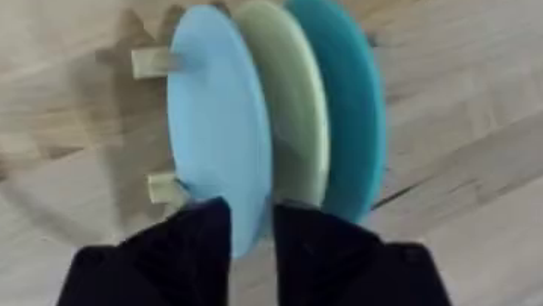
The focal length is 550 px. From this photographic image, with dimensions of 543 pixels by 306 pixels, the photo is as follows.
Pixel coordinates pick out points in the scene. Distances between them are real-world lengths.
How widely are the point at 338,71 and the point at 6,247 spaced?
202 millimetres

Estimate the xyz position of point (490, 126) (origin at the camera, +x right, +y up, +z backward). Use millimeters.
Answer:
(147, 18, -380)

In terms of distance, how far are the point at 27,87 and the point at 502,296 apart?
0.35 metres

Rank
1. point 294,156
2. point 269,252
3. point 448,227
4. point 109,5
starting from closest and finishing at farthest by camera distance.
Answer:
point 294,156, point 109,5, point 269,252, point 448,227

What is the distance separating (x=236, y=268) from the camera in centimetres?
33.8

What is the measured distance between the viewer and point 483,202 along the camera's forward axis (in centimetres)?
38.7

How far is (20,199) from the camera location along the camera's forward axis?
294 mm

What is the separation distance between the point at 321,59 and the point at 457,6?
0.524 feet

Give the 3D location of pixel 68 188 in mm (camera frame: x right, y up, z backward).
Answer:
(-112, -20, -301)

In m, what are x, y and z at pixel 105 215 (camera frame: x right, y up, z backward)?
(-0.094, -0.036, -0.309)

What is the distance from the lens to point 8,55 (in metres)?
0.28

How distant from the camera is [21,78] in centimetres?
28.5

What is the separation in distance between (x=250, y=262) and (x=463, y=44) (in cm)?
19.5

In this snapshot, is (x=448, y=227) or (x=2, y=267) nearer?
(x=2, y=267)

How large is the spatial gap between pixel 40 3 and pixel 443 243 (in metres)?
0.29

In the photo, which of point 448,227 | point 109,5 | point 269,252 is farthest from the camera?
point 448,227

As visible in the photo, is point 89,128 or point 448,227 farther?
point 448,227

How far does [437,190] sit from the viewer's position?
37.4cm

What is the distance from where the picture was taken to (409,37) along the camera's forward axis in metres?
0.35

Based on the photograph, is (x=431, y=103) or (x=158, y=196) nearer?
(x=158, y=196)

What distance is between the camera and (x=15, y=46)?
0.926ft

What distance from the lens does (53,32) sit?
287 mm

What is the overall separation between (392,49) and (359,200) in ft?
0.49
